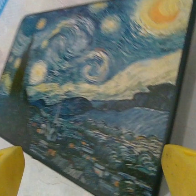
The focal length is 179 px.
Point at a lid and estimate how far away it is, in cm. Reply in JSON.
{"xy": [96, 91], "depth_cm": 16.0}
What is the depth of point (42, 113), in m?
0.191
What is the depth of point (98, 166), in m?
0.140
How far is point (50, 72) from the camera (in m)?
0.201
